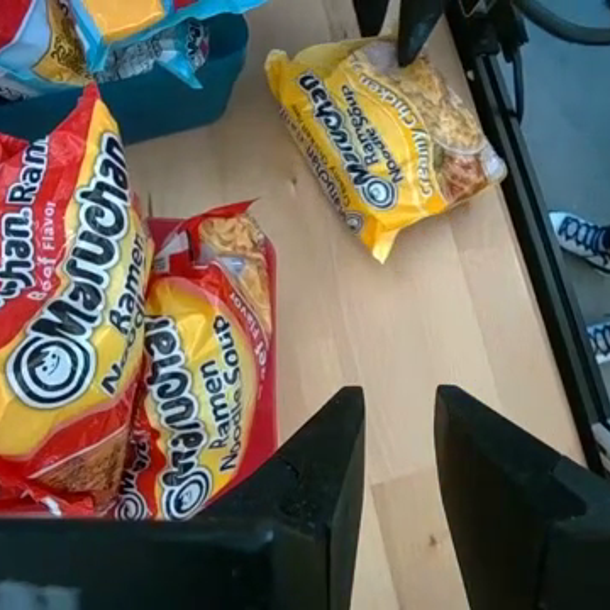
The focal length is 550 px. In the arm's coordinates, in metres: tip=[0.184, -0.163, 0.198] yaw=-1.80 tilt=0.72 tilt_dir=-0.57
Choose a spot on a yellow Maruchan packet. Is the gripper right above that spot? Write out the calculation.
Yellow Maruchan packet: at (395, 146)
Spot straight below the gripper: (260, 463)
Offset right in the picture ≈ 0.066 m
Offset up in the picture ≈ 0.183 m
Picture right, in the arm's axes = (cos(yaw), sin(yaw)) = (cos(-1.80), sin(-1.80)) = (-0.227, -0.974)
Picture up, in the arm's axes = (-sin(yaw), cos(yaw)) = (0.974, -0.227)
Move = offset right × picture right + offset up × picture up = 0.066 × (-0.227, -0.974) + 0.183 × (0.974, -0.227) = (0.163, -0.106) m
Goal = tip + move = (0.184, -0.163) + (0.163, -0.106) = (0.347, -0.269) m
Length of the move = √(0.163² + (-0.106)²) = 0.194 m
Lined up (within 0.02 m)? 0.194 ≥ 0.02, so no
